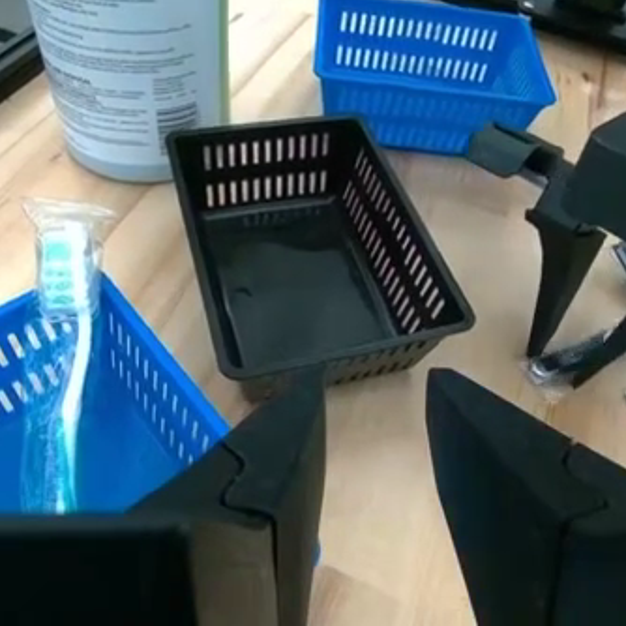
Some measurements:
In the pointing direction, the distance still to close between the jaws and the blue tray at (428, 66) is 0.413m.
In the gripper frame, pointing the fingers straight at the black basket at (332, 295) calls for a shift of 0.006m to the left and 0.057m down.
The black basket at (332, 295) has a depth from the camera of 0.329m.
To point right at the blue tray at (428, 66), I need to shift 0.070m to the right and 0.062m up.
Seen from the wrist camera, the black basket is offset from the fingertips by 0.006m to the left.
